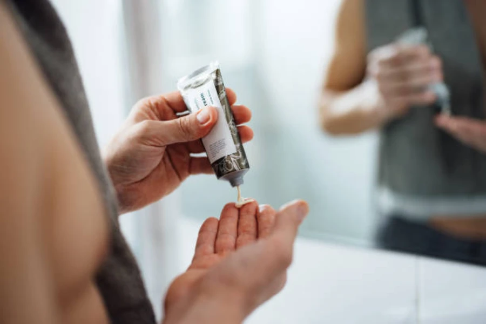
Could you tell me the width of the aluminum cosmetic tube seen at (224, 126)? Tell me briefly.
Approximately 3.6 centimeters.

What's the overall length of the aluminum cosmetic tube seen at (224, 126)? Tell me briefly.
Best guess, 12.0 centimeters.

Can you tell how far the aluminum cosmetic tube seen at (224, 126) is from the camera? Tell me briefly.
Close to 56.5 centimeters.

